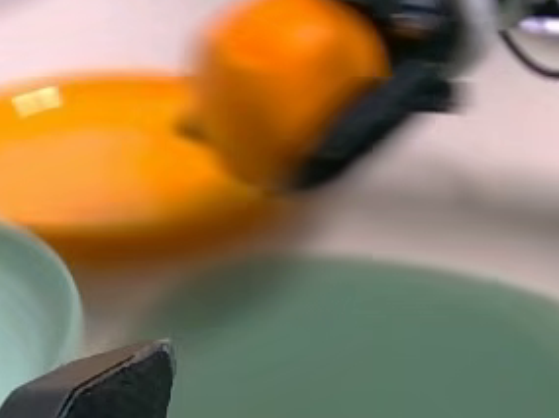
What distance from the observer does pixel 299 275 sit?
0.358m

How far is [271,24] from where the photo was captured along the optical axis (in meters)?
0.282

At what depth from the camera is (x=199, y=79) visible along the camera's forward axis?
29.2 cm

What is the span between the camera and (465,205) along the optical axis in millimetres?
419

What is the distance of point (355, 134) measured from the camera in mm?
278

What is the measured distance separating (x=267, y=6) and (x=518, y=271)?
0.571 ft

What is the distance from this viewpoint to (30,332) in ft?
1.041

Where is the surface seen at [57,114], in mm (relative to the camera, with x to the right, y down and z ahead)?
(-135, -57, 505)

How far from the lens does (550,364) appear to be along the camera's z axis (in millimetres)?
301

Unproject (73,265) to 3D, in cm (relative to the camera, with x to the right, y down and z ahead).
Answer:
(-9.4, 2.7, 36.9)

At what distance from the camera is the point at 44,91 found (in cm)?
50.9

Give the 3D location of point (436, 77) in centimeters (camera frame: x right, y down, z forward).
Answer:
(6.1, -5.0, 29.8)

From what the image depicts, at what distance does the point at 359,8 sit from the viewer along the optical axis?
0.298 m
